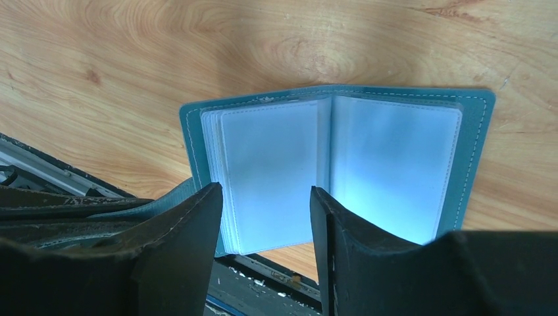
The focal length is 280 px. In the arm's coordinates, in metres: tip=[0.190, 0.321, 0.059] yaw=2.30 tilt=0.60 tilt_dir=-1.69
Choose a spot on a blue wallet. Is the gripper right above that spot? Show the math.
Blue wallet: at (380, 144)
Spot straight below the gripper: (275, 179)
Offset right in the picture ≈ 0.051 m
Offset up in the picture ≈ 0.021 m
Picture right, in the arm's axes = (cos(yaw), sin(yaw)) = (cos(2.30), sin(2.30)) = (-0.666, 0.746)
Picture up, in the arm's axes = (-sin(yaw), cos(yaw)) = (-0.746, -0.666)
Move = offset right · picture right + offset up · picture up = 0.051 · (-0.666, 0.746) + 0.021 · (-0.746, -0.666) = (-0.050, 0.024) m
Goal = tip + move = (0.190, 0.321) + (-0.050, 0.024) = (0.140, 0.345) m
Length of the move = √((-0.050)² + 0.024²) = 0.055 m
Lined up (within 0.02 m)? 0.055 ≥ 0.02, so no
